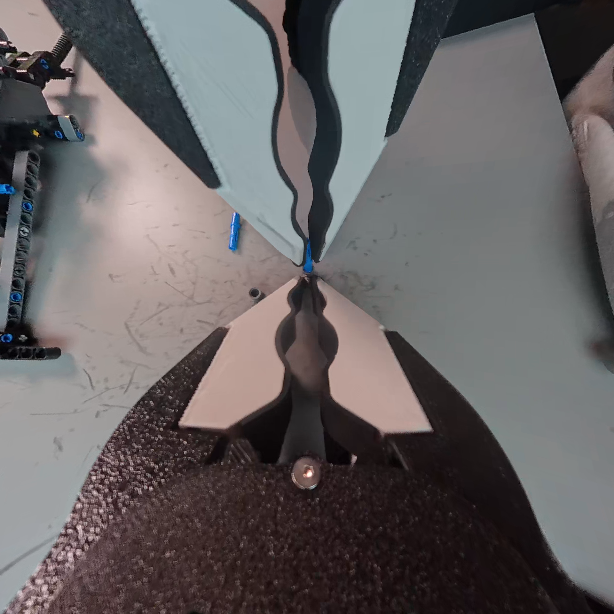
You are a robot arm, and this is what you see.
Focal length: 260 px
sensor-to-point column 326, row 266 distance	15.7 centimeters
point column 168, row 123 distance from lens	6.4 centimeters
point column 177, row 219 distance to camera	16.9 centimeters
distance camera to point column 183, row 160	7.2 centimeters
